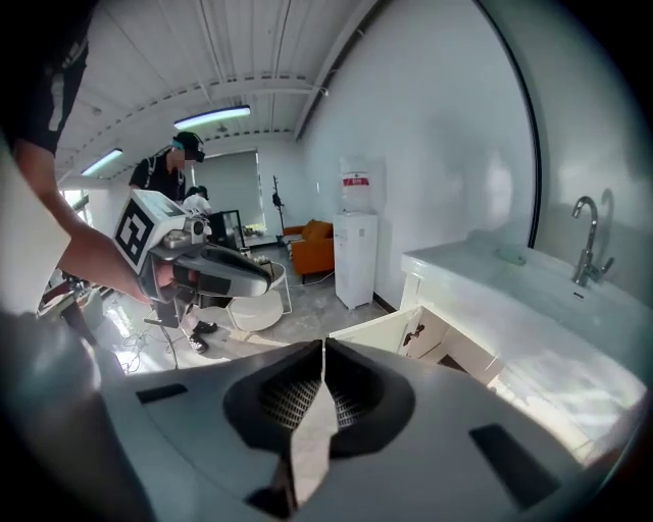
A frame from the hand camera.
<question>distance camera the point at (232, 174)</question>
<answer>~303.3 cm</answer>
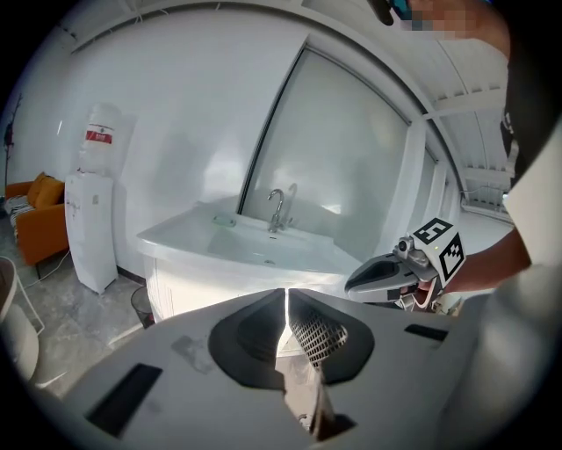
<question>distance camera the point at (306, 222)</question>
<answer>~108.1 cm</answer>
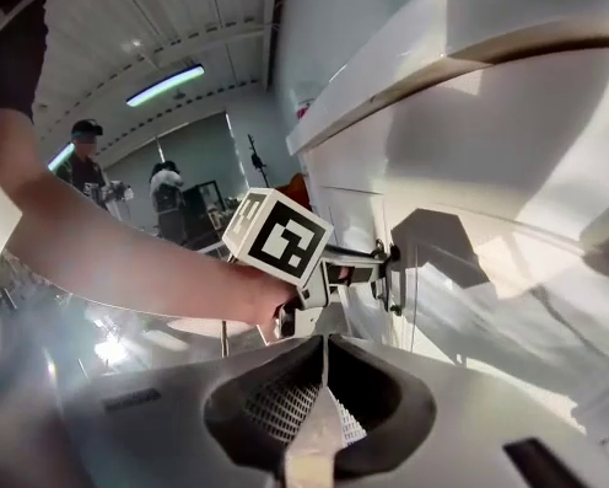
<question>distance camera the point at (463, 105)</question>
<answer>~6.7 cm</answer>
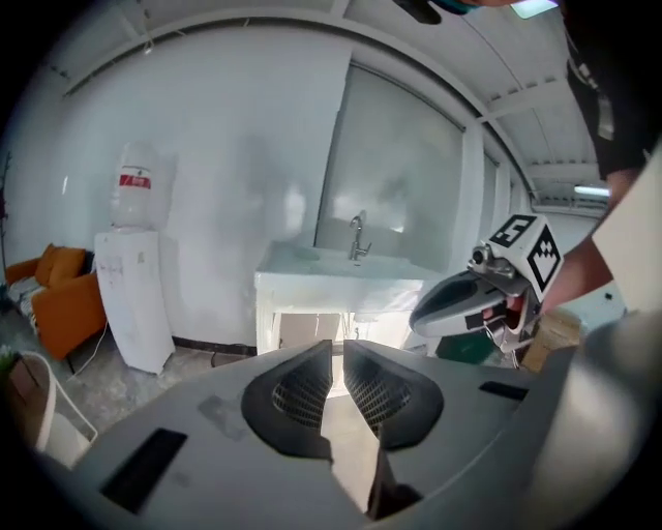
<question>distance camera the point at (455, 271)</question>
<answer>~149.7 cm</answer>
